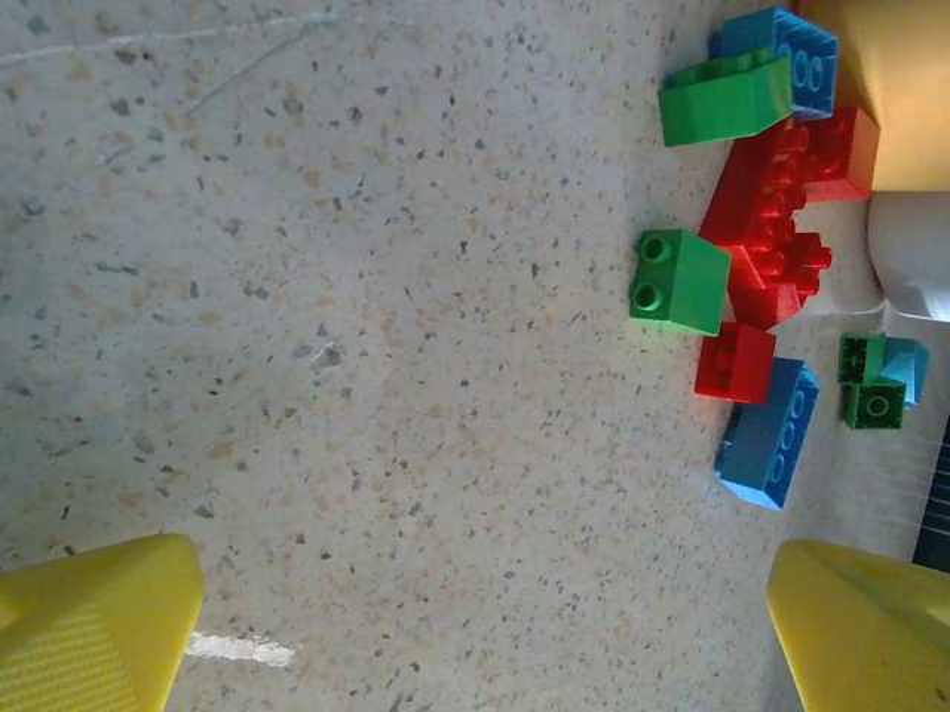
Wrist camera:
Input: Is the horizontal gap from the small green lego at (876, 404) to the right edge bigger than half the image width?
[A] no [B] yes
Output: A
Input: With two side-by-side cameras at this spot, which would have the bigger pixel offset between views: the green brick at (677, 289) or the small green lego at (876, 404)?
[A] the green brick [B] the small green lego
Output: A
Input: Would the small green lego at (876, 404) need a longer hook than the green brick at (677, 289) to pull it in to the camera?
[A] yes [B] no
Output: A
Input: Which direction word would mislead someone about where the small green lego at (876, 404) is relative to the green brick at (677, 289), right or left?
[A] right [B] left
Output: B
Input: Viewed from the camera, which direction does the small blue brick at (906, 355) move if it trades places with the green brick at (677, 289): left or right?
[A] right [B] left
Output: B
